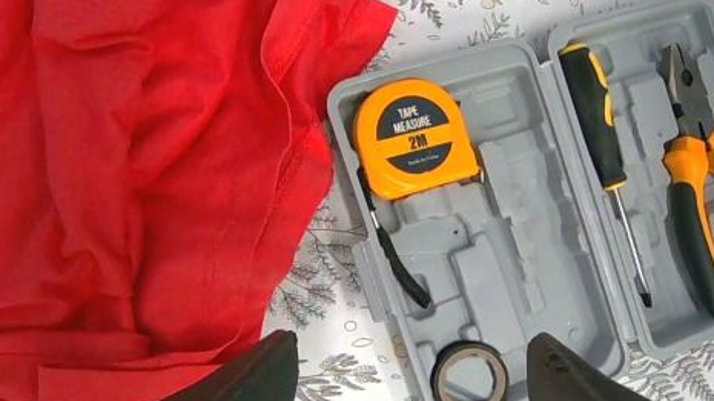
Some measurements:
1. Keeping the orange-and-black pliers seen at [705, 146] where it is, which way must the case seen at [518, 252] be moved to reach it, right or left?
right
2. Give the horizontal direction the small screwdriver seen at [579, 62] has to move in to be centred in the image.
left
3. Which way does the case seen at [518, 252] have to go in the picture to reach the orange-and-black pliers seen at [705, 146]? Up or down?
up
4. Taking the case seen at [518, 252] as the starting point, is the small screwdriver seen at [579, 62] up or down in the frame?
up
